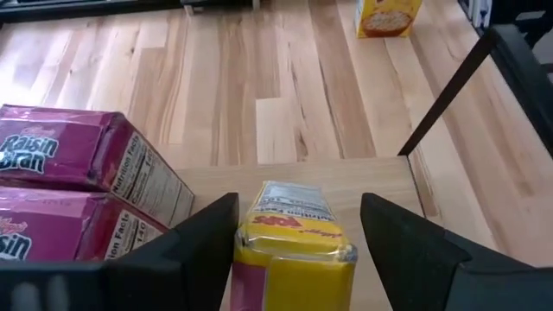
[request] how to center the jaws on the pink box at (62, 225)? left or right, up or down, how much
[reply] left: 97 millimeters, down: 9 millimeters
[request] Left/right offset of the yellow cereal box at (384, 16) with respect to the end effector?
[reply] right: 128 millimeters
[request] In 3D, how far are the fingertips from the magenta box at (72, 149)?
[reply] 110 millimeters
[request] What up/down adjustment of the end effector, in its own frame, centers it on the yellow cereal box at (384, 16)?
[reply] up: 105 millimeters
